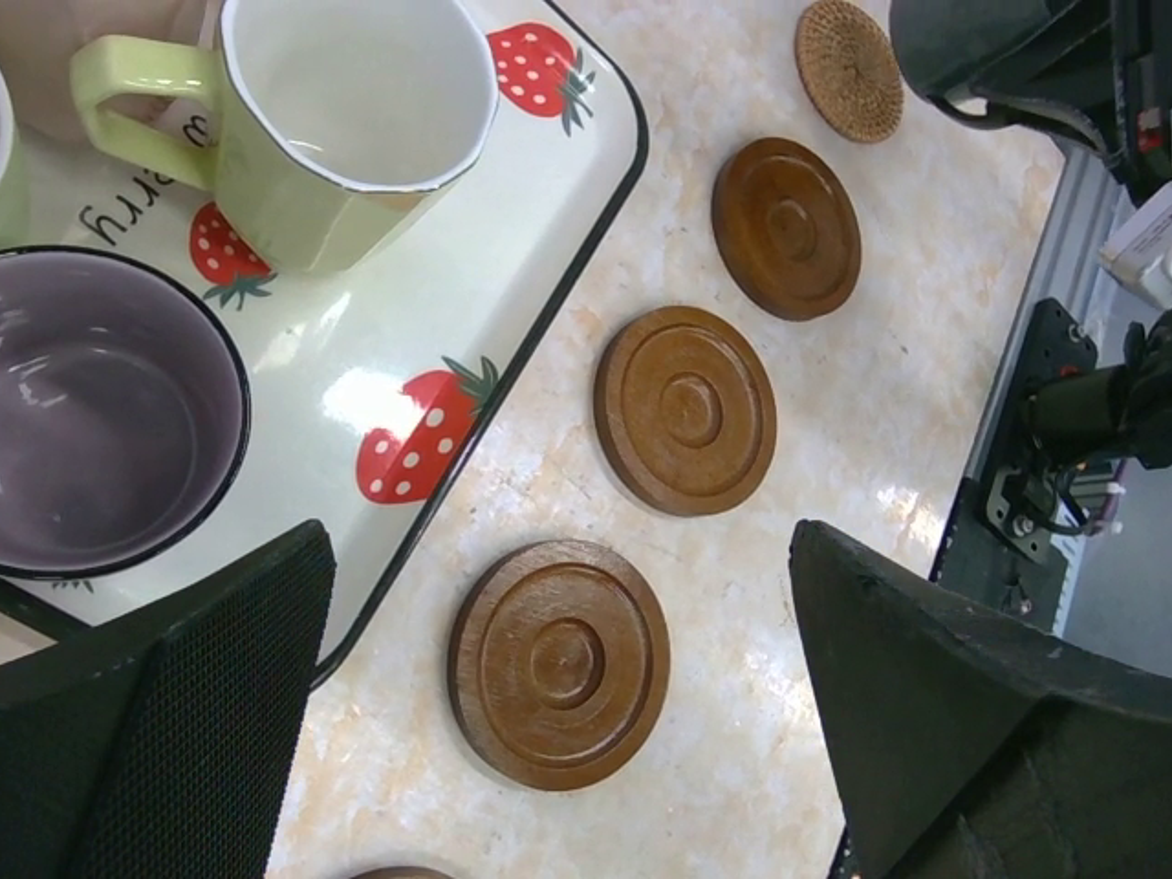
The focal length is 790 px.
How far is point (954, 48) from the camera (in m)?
0.444
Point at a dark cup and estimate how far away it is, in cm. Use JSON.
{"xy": [54, 403], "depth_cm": 27.4}
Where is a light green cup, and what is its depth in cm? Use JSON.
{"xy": [345, 90], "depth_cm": 29.2}
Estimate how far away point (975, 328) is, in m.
0.556
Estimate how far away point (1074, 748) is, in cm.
6.8
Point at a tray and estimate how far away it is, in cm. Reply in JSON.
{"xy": [389, 347], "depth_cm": 34.2}
